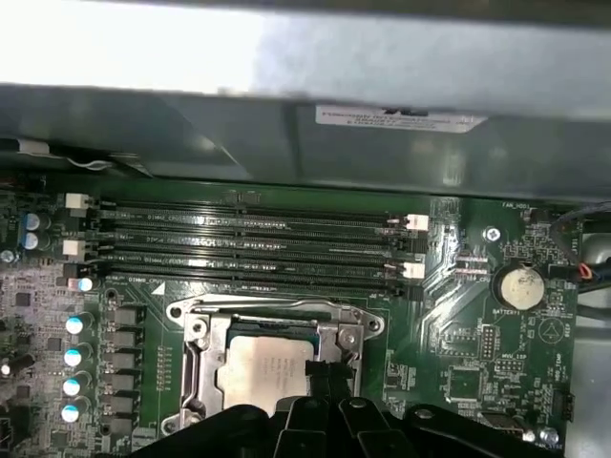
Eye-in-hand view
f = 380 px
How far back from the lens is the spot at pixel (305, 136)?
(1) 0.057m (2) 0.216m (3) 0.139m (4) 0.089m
(4)

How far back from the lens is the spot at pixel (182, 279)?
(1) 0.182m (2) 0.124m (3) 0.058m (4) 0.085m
(1)

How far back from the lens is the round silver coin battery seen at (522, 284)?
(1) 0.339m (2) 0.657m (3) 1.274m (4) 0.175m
(4)

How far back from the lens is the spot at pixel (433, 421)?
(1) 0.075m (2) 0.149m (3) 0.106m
(3)

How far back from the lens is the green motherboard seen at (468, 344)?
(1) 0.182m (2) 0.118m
(1)

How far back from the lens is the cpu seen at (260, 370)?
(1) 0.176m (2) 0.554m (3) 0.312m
(1)

